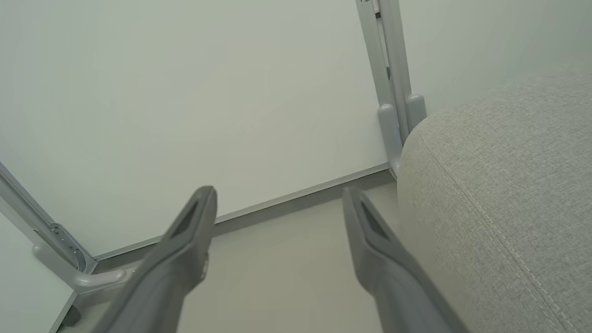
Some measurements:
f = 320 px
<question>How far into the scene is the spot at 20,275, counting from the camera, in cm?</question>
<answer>about 67.2 cm</answer>
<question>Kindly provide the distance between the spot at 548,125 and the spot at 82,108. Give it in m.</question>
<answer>about 0.835 m</answer>
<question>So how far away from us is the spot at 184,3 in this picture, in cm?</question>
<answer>about 61.2 cm</answer>
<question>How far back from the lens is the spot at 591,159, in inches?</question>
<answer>about 10.7 in</answer>
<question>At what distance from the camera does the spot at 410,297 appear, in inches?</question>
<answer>about 2.8 in</answer>
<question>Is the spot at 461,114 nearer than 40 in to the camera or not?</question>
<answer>yep</answer>
